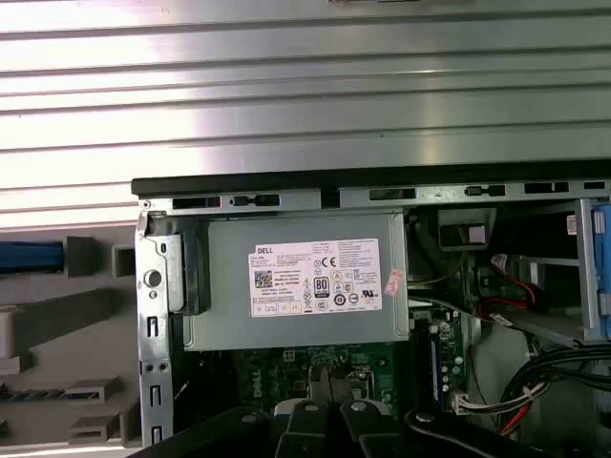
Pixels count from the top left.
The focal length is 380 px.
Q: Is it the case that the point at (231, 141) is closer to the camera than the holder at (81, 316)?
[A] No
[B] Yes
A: [A] No
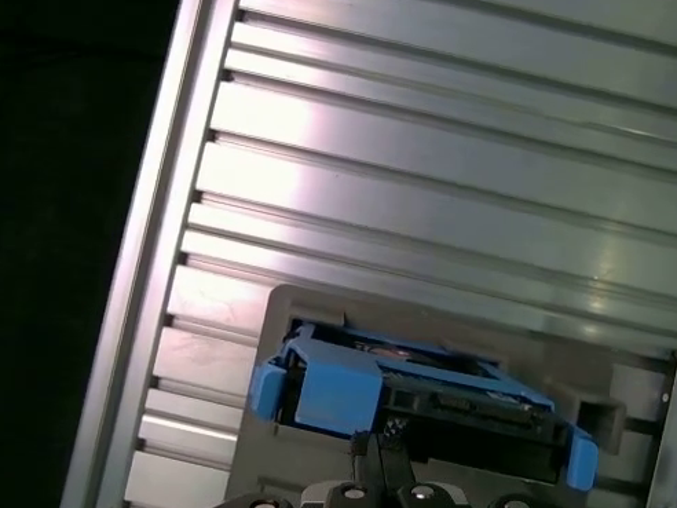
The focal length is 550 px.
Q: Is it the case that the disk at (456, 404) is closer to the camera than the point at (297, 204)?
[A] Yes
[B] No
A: [A] Yes
